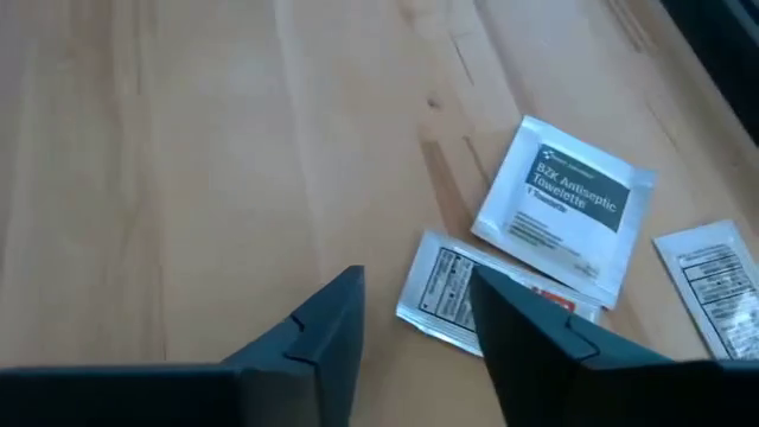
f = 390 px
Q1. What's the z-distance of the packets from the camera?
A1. 0.140 metres

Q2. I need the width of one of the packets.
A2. 0.055 metres

